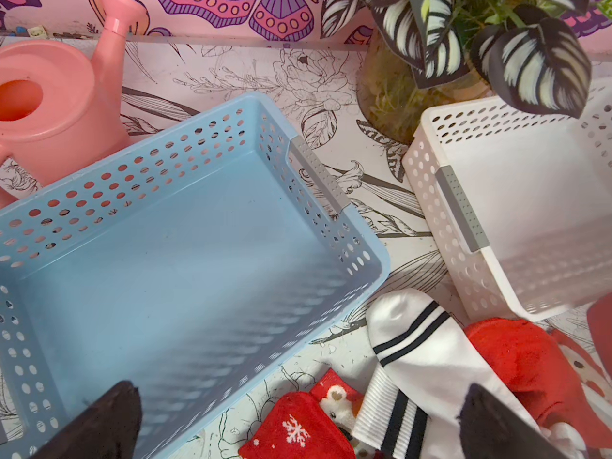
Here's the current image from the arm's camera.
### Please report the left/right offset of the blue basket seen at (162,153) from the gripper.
129mm to the left

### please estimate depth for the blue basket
308mm

